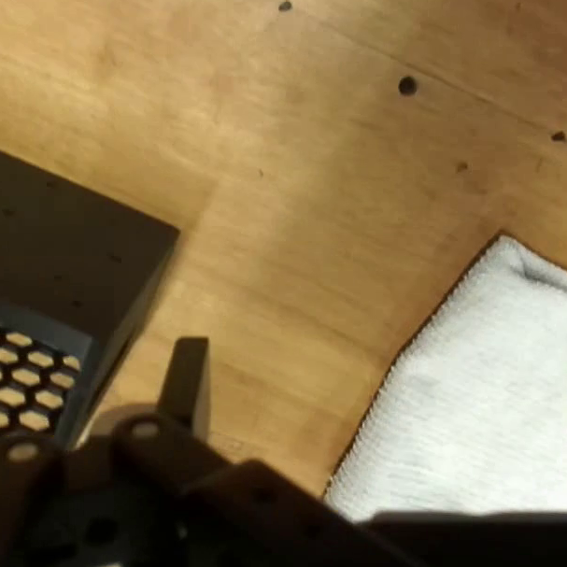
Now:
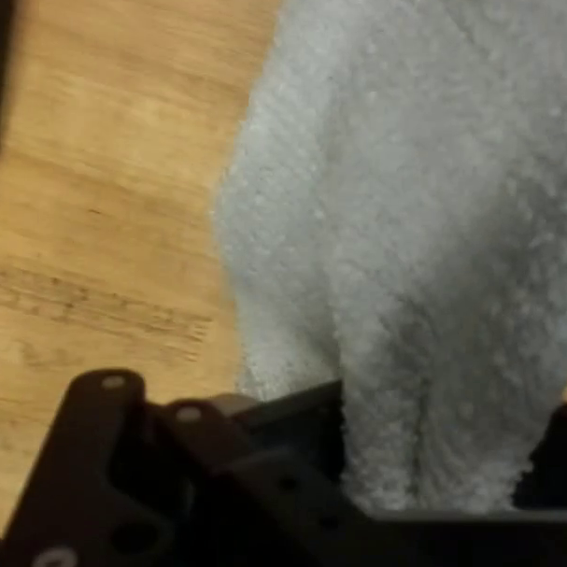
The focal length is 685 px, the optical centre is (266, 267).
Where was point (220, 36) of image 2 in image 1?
[311, 288]
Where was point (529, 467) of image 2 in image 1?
on the gripper
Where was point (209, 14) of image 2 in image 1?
[306, 274]
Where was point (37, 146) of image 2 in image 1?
[172, 331]
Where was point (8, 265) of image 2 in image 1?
[134, 400]
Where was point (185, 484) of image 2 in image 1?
on the gripper
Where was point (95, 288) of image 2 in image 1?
hidden
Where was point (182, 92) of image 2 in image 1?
[278, 316]
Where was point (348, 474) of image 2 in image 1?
on the gripper
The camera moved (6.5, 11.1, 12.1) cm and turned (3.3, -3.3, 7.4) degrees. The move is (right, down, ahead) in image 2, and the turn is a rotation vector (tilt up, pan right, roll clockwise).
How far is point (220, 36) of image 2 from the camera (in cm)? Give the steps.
Match in image 1: (311, 288)
Lens distortion: small
Corrected for the turn = (311, 288) rotated by (-3.3, 3.3, -7.4) degrees = (356, 319)
Disparity in y = 319 − 36 = 283 px
Pixels from centre = 319 − 267 = 52 px
Depth = (focal length × move down − pixels from centre × move ahead) / disparity = (685 × 11.1 − 52 × 12.1) / 283 = (7603.5 − 629.2) / 283 = 6974.3 / 283 = 24.6 cm
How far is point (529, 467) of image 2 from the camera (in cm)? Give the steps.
Match in image 1: it moves with the camera, so can't triangulate
Estimated depth ≈ 12.1 cm
